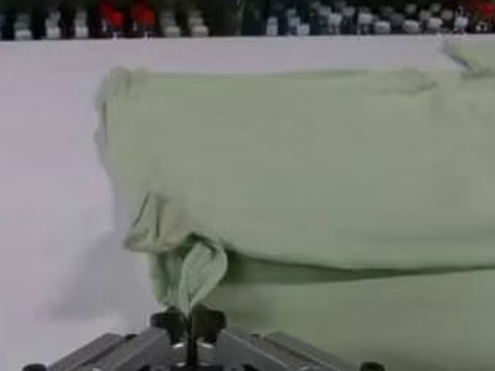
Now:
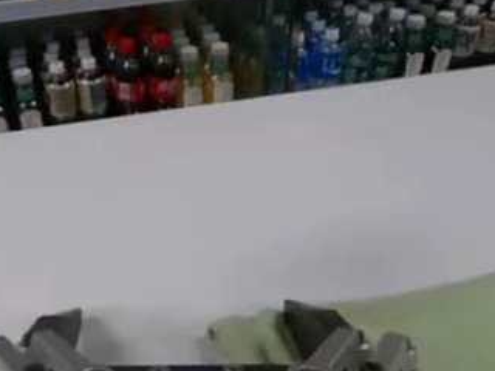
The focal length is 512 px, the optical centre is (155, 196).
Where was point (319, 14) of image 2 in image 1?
[296, 12]
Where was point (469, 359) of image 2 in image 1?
[199, 163]
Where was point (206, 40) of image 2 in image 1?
[190, 23]
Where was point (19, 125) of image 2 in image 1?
hidden
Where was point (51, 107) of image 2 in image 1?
hidden
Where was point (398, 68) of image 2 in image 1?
hidden
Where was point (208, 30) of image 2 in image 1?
[193, 15]
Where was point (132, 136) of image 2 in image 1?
[56, 48]
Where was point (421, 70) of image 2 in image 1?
hidden
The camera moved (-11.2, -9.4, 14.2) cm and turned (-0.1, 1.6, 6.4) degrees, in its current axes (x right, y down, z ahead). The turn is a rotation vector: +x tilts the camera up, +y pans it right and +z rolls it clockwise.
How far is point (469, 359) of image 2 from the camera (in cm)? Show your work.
In image 1: (199, 163)
Lens distortion: small
Corrected for the turn = (199, 163) rotated by (0.1, -1.6, -6.4) degrees = (181, 158)
Disparity in x = 181 − 469 = -288 px
Pixels from centre = 181 − 155 = 26 px
Depth = (focal length × move right − pixels from centre × move ahead) / disparity = (512 × (-11.2) − 26 × 14.2) / (-288) = (-5734.4 − 369.2) / (-288) = -6103.6 / (-288) = 21.2 cm
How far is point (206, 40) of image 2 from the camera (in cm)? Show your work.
In image 1: (190, 23)
Lens distortion: small
Corrected for the turn = (190, 23) rotated by (0.1, -1.6, -6.4) degrees = (156, 20)
Disparity in x = 156 − 206 = -50 px
Pixels from centre = 156 − 155 = 1 px
Depth = (focal length × move right − pixels from centre × move ahead) / disparity = (512 × (-11.2) − 1 × 14.2) / (-50) = (-5734.4 − 14.2) / (-50) = -5748.6 / (-50) = 115.0 cm
